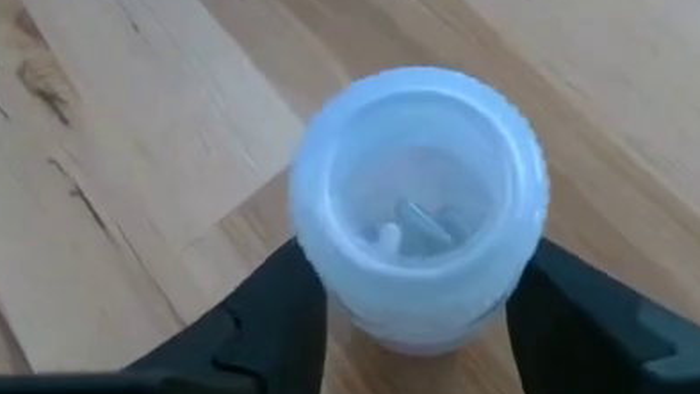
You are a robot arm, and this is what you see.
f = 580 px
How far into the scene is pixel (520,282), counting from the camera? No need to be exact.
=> 9cm
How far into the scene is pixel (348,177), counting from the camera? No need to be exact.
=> 8cm
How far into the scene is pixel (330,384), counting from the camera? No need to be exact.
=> 12cm
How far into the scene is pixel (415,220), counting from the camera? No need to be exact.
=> 8cm
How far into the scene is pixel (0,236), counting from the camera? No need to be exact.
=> 16cm
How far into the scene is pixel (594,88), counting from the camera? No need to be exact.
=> 13cm
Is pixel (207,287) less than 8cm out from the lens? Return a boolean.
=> false
